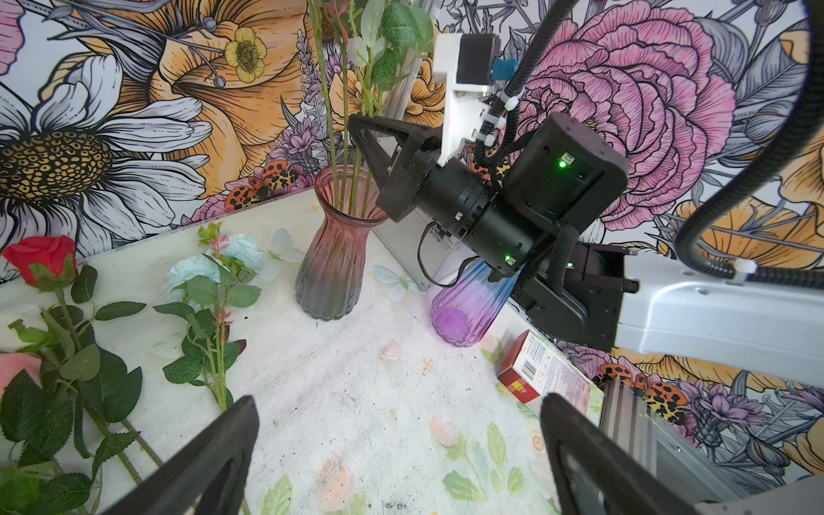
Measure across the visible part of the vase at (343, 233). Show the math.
Physical size ~ 23.2 cm
Endpoints: (328, 320), (357, 161)
Size in pixels = sqrt((357 - 328)**2 + (320 - 161)**2) = 162 px
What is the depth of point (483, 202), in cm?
25.2
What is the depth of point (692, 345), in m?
0.203
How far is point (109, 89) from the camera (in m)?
0.326
